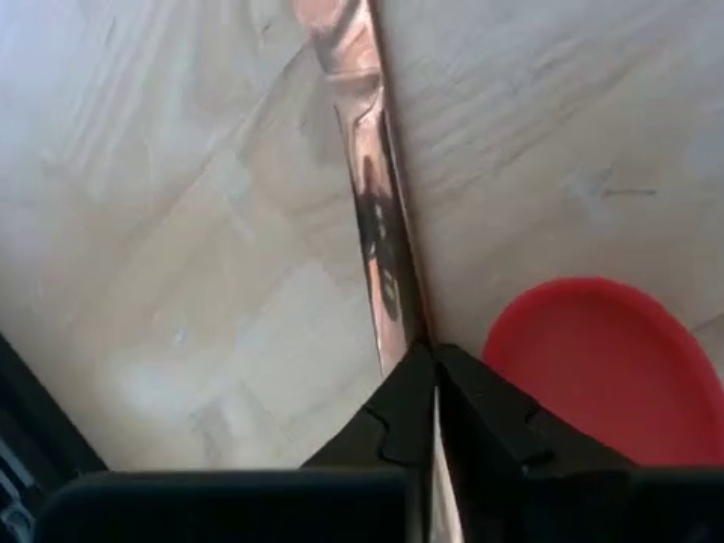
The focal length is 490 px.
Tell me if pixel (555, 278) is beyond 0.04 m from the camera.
Yep
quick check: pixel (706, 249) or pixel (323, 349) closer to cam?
Pixel (706, 249)
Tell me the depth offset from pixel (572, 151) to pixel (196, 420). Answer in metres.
~0.063 m
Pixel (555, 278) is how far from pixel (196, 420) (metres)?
~0.113 m
